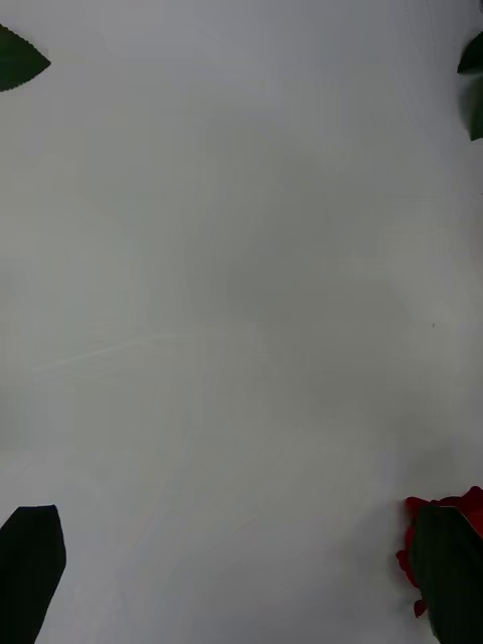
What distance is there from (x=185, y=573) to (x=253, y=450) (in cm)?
8.5

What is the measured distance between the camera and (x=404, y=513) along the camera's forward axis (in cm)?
27.1

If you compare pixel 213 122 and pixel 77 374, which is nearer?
pixel 77 374

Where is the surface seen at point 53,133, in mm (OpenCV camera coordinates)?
(-128, -131, 270)

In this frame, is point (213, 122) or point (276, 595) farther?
point (213, 122)

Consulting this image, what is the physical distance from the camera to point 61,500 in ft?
0.780

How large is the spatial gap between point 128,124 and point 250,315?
162mm

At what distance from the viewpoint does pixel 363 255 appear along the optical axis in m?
0.294

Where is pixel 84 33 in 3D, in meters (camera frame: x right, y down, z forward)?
(-0.113, -0.211, 0.284)

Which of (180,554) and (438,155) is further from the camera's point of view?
(438,155)

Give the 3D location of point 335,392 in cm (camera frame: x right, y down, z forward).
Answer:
(6.7, 4.9, 27.6)

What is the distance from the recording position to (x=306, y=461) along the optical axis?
0.871 ft

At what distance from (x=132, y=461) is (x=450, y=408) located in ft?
0.745

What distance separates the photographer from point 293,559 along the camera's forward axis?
255mm

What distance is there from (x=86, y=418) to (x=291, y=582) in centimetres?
16.9

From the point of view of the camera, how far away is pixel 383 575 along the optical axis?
263mm

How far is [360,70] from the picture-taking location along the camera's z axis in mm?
317

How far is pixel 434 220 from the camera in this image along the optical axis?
30.8 centimetres

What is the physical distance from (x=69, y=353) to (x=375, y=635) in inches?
10.70

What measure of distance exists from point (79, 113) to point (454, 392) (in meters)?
0.337

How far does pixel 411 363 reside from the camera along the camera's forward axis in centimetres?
28.8
